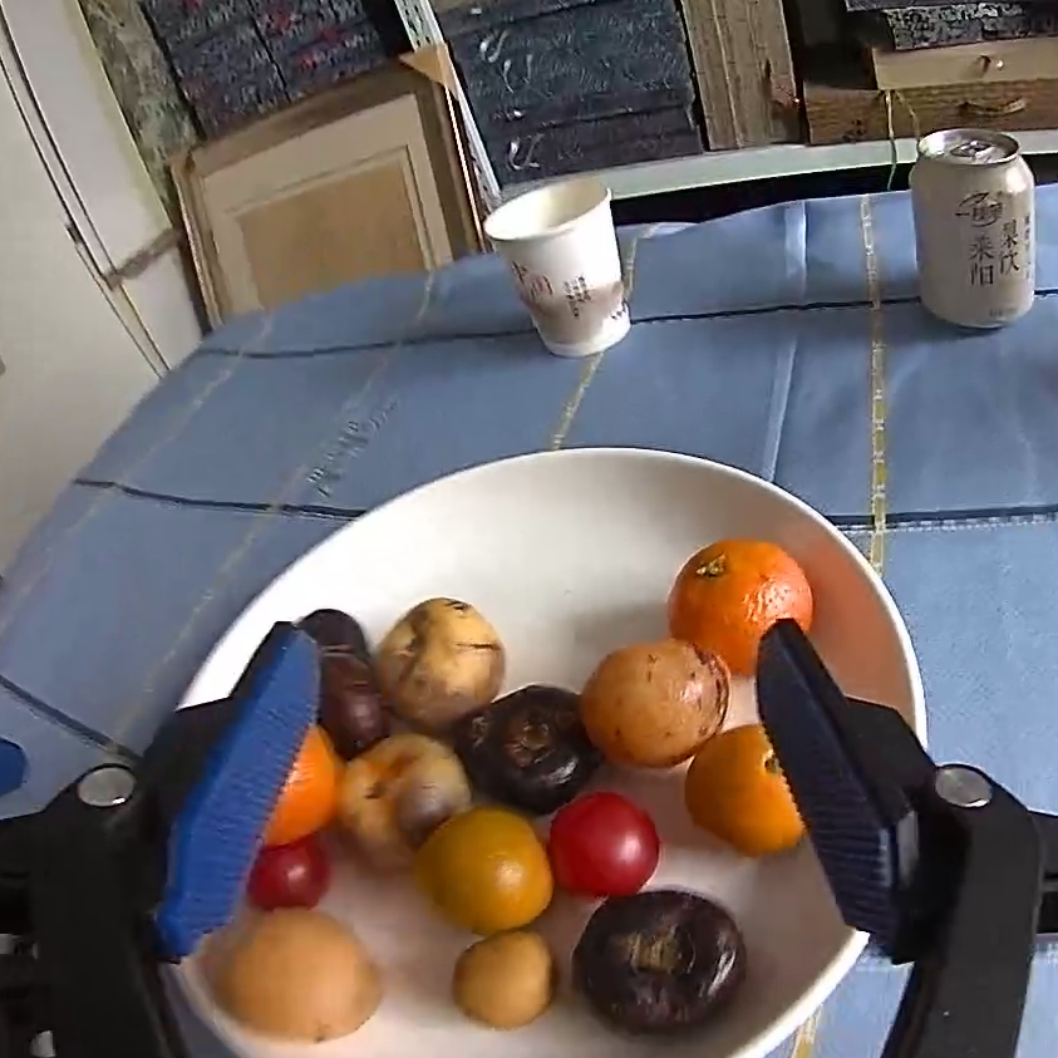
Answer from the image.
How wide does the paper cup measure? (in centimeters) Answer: 5.9 cm
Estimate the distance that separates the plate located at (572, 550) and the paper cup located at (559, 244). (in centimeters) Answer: 17.2 cm
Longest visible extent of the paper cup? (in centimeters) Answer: 10.2 cm
